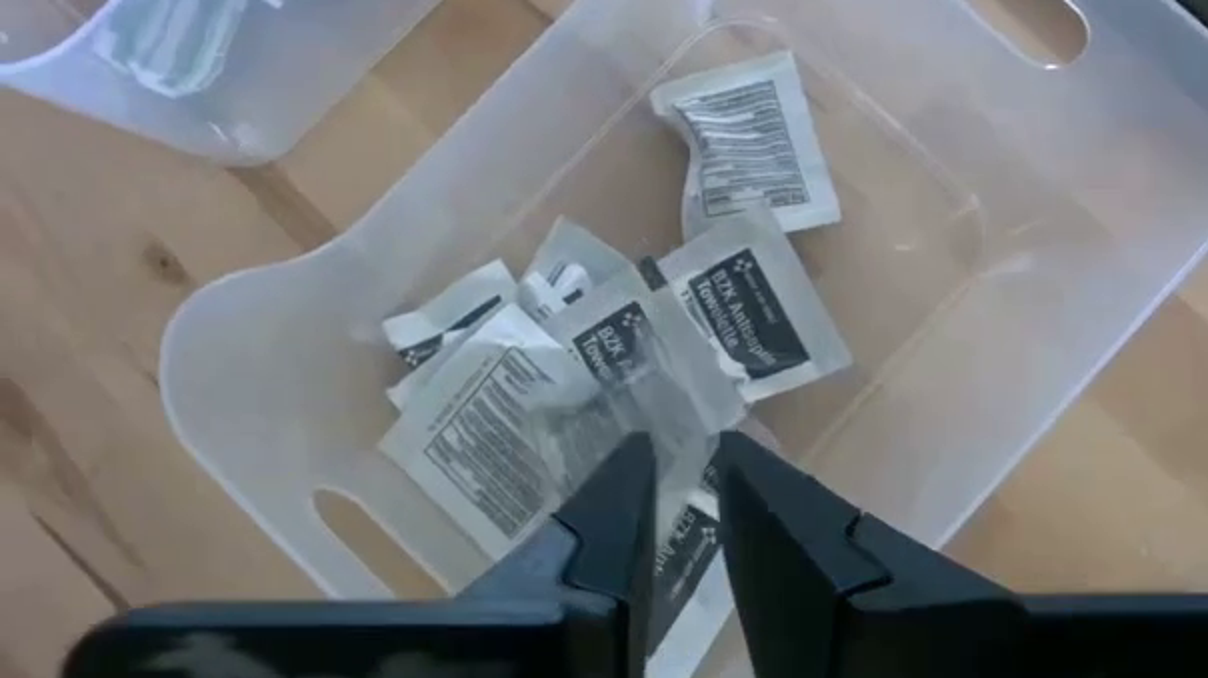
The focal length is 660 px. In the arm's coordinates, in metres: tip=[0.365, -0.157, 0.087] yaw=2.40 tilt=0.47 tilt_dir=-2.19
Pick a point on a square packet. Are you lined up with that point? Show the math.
Square packet: at (651, 391)
Going straight down, the gripper lands at: (692, 451)
Gap right in the image ≈ -0.011 m
Gap up in the image ≈ 0.015 m
Image right, in the arm's axes = (cos(yaw), sin(yaw)) = (cos(2.40), sin(2.40)) = (-0.737, 0.675)
Image up, in the arm's axes = (-sin(yaw), cos(yaw)) = (-0.675, -0.737)
Move = gap right * image right + gap up * image up = -0.011 * (-0.737, 0.675) + 0.015 * (-0.675, -0.737) = (-0.002, -0.018) m
New position = tip + move = (0.365, -0.157) + (-0.002, -0.018) = (0.363, -0.175) m
Distance to move = sqrt((-0.002)^2 + (-0.018)^2) = 0.018 m
Lined up (within 0.02 m)? 0.018 < 0.02, so yes
